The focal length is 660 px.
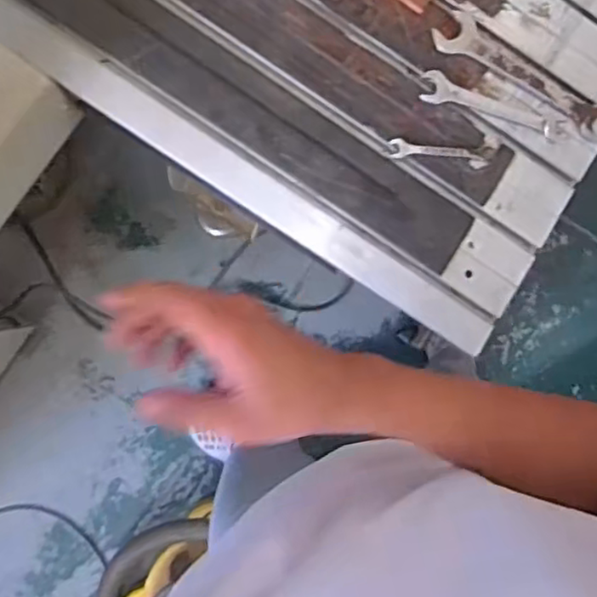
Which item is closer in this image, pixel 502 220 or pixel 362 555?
pixel 362 555

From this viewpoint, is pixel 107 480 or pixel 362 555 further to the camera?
pixel 107 480

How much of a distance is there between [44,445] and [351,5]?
1152mm

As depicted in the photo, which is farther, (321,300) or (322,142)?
(321,300)

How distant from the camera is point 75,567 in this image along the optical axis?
1502mm

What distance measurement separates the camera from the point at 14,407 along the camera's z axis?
1.471m

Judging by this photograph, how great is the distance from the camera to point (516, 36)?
78.1 cm

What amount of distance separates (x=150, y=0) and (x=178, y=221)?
799 millimetres

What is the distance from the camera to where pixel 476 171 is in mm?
775

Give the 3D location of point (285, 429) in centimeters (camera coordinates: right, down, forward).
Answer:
(-0.7, 7.4, 39.1)

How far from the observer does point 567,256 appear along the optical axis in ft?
5.054

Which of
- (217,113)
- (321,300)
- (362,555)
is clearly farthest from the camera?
(321,300)

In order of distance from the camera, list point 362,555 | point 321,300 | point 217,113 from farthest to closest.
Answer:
point 321,300, point 217,113, point 362,555

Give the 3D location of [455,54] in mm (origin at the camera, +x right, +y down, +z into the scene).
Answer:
(194, -302, 771)

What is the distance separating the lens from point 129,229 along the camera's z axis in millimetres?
1509

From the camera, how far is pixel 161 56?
74.9 centimetres

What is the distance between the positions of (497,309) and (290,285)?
746 mm

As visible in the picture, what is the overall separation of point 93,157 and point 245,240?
0.390 meters

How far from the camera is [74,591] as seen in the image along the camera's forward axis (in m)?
1.512

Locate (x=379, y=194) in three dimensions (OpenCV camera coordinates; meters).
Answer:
(0.098, -0.126, 0.771)

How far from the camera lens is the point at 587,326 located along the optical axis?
154.8 cm

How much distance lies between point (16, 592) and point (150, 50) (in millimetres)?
1242

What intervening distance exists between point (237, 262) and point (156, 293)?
1119mm
